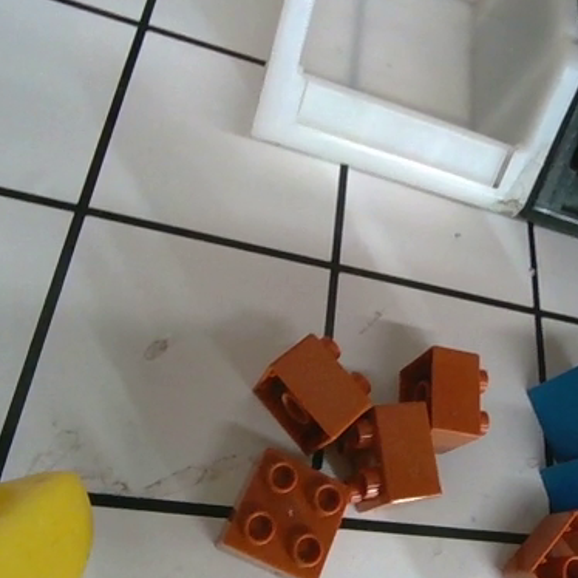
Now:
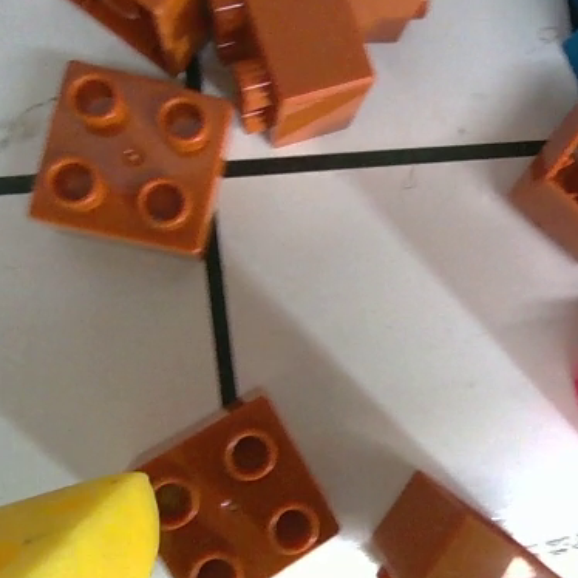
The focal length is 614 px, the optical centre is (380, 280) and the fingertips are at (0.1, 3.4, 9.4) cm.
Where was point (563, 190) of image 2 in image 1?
out of view
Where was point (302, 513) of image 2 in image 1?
out of view
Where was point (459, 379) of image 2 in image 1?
out of view
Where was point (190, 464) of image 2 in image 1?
out of view
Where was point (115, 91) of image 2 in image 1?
[294, 475]
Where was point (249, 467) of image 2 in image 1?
out of view
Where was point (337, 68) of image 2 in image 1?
[423, 486]
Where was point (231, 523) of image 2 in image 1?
out of view
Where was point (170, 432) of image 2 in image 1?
out of view
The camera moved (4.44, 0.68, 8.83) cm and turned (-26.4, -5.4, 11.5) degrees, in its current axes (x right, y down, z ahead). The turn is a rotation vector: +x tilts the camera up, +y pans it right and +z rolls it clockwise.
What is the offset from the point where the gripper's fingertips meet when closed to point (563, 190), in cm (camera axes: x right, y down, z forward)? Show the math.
Match in image 1: out of view, so can't triangulate
Estimated depth ≈ 13.1 cm
Right of the camera = (x - centre x) * depth / focal length = (563 - 380) * 13.1 / 614 = 3.9 cm
Down from the camera = (y - centre y) * depth / focal length = (190 - 280) * 13.1 / 614 = -1.9 cm
From the fingertips = (right, down, depth) - fingertips = (3.9, -1.9, 13.1) - (0.1, 3.4, 9.4) = (3.8, -5.3, 3.7) cm
Is that point where the fingertips would close? no
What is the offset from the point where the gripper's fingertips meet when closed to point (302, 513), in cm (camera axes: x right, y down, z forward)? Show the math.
Match in image 1: out of view, so can't triangulate
Estimated depth ≈ 11.7 cm
Right of the camera = (x - centre x) * depth / focal length = (302 - 380) * 11.7 / 614 = -1.5 cm
Down from the camera = (y - centre y) * depth / focal length = (513 - 280) * 11.7 / 614 = 4.4 cm
From the fingertips = (right, down, depth) - fingertips = (-1.5, 4.4, 11.7) - (0.1, 3.4, 9.4) = (-1.6, 1.0, 2.3) cm
Is that point where the fingertips would close? no
